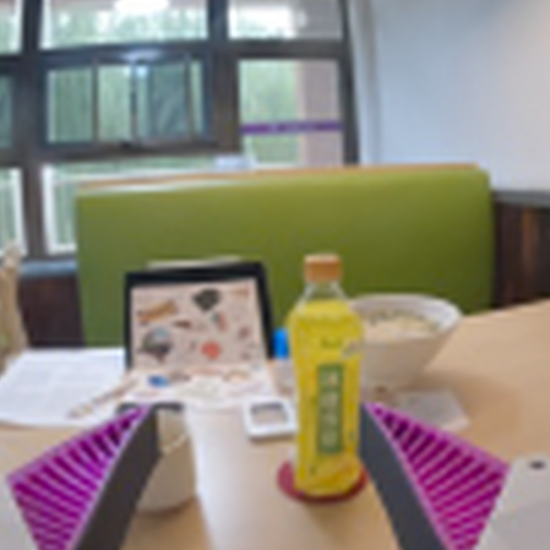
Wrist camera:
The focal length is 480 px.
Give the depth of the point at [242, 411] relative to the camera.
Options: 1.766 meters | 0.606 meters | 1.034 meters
0.606 meters
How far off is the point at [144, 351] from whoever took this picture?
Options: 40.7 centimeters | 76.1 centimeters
76.1 centimeters
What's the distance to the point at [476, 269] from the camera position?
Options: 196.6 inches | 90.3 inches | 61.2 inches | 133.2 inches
61.2 inches
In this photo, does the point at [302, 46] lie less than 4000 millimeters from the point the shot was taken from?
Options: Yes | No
Yes
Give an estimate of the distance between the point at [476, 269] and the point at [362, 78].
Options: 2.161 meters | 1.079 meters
2.161 meters
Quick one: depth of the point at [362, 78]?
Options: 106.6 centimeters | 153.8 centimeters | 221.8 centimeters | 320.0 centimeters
320.0 centimeters
